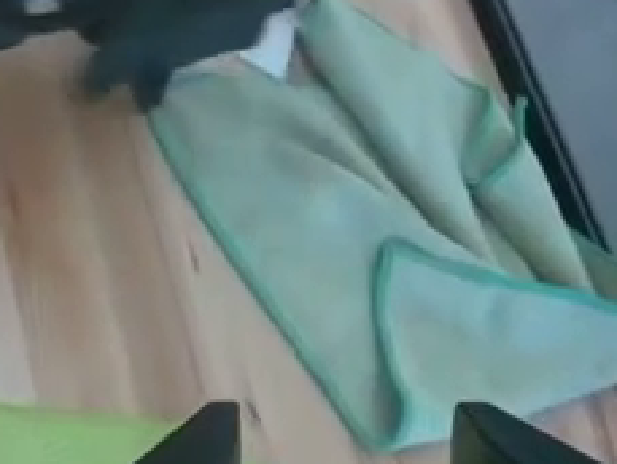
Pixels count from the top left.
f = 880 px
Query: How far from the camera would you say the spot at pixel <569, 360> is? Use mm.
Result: 527 millimetres from the camera.
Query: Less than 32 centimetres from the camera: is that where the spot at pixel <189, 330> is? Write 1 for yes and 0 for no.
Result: 0
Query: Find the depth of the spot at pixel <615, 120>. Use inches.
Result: It's about 102.9 inches away.
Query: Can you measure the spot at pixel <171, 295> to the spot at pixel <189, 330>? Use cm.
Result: Around 1.9 centimetres.
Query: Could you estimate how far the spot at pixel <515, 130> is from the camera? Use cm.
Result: 60.0 centimetres, roughly.
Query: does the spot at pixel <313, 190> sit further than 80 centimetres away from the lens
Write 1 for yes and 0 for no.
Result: 0
